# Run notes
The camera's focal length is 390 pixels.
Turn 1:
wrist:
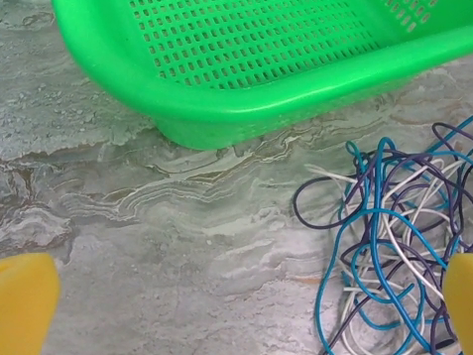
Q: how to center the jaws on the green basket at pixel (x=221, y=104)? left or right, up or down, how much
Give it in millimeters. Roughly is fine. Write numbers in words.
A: Left eleven millimetres, up nineteen millimetres
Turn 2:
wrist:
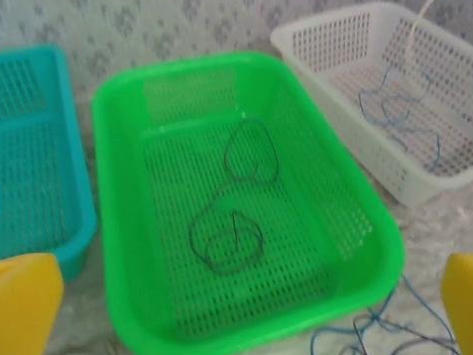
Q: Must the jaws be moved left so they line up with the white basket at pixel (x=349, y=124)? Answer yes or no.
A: No
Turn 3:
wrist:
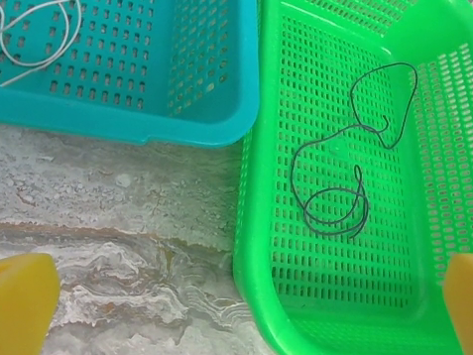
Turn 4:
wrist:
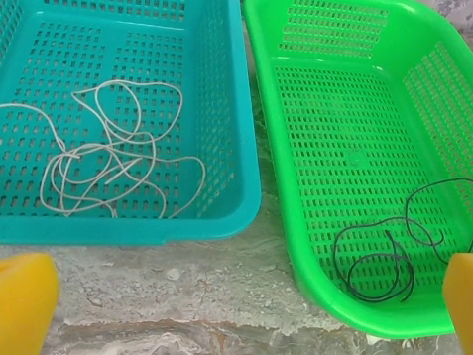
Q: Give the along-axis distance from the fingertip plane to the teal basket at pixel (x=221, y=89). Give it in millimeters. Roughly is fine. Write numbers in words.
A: Two hundred sixty-three millimetres
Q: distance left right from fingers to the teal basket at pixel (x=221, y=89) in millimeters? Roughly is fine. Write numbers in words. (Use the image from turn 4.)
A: Left twenty-six millimetres
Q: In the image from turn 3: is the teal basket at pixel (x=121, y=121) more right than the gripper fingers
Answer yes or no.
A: No
